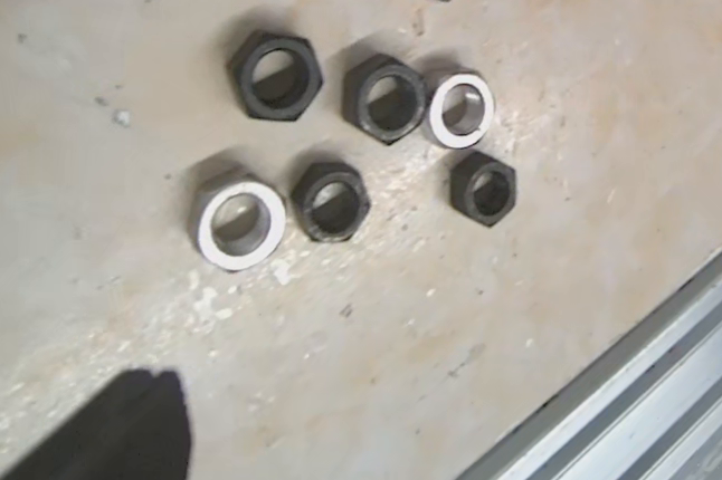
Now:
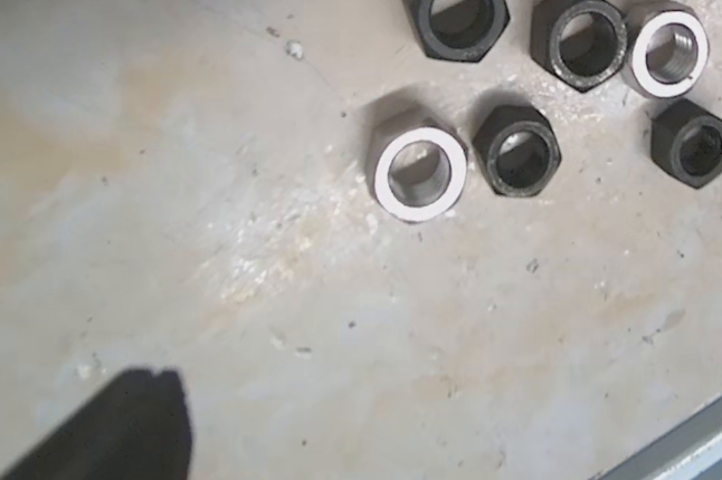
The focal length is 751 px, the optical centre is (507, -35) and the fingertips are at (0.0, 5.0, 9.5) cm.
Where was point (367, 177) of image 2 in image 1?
[190, 233]
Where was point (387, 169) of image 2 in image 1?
[210, 222]
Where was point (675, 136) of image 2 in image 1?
[469, 182]
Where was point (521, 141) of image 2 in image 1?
[334, 192]
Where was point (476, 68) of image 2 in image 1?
[293, 127]
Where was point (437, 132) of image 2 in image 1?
[258, 185]
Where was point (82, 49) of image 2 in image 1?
out of view
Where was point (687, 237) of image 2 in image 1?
[485, 274]
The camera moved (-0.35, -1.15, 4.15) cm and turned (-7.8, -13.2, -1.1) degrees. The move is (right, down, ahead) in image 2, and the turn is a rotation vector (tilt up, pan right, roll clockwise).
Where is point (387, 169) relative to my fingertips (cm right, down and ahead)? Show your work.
Same point in image 1: (210, 222)
Lens distortion: small
With the camera's turn undone = (210, 222) rotated by (7.8, 13.2, 1.1) degrees = (400, 97)
Disparity in y = 97 - 169 = -72 px
Pixels from centre = 97 - (-35) = 132 px
Depth = (focal length * move down - pixels from centre * move ahead) / disparity = (751 * (-1.15) - 132 * 4.15) / (-72) = (-863.65 - 547.8) / (-72) = -1411.45 / (-72) = 19.6 cm
Right of the camera ≈ -3.2 cm
Down from the camera ≈ 5.0 cm
From the fingertips = (right, down, depth) - fingertips = (-3.2, 5.0, 19.6) - (0.0, 5.0, 9.5) = (-3.2, 0.0, 10.1) cm
Between the fingers? no
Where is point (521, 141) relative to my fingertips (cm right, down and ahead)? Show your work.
Same point in image 1: (334, 192)
Lens distortion: small
With the camera's turn undone = (334, 192) rotated by (7.8, 13.2, 1.1) degrees = (510, 78)
Disparity in y = 78 - 141 = -63 px
Pixels from centre = 78 - (-35) = 113 px
Depth = (focal length * move down - pixels from centre * move ahead) / disparity = (751 * (-1.15) - 113 * 4.15) / (-63) = (-863.65 - 468.95) / (-63) = -1332.6 / (-63) = 21.2 cm
Right of the camera ≈ 0.4 cm
Down from the camera ≈ 4.6 cm
From the fingertips = (right, down, depth) - fingertips = (0.4, 4.6, 21.2) - (0.0, 5.0, 9.5) = (0.4, -0.4, 11.7) cm
Between the fingers? no
